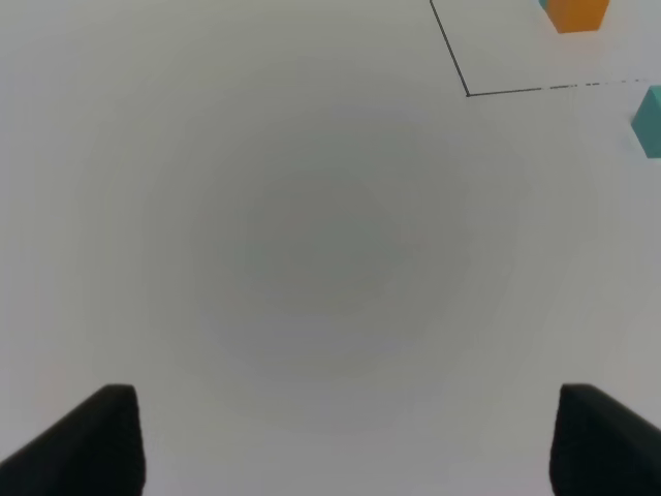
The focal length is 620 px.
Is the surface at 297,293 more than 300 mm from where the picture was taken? Yes.
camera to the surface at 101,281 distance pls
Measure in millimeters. I'd say 412 mm.
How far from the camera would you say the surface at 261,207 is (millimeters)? The camera is 455 mm from the surface at 261,207.
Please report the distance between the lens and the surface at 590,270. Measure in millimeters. Somewhere near 429 mm.
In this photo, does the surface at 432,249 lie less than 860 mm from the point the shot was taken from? Yes.
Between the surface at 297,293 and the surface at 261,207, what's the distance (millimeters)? Approximately 81 mm.
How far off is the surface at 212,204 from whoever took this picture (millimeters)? Roughly 456 mm from the viewpoint.
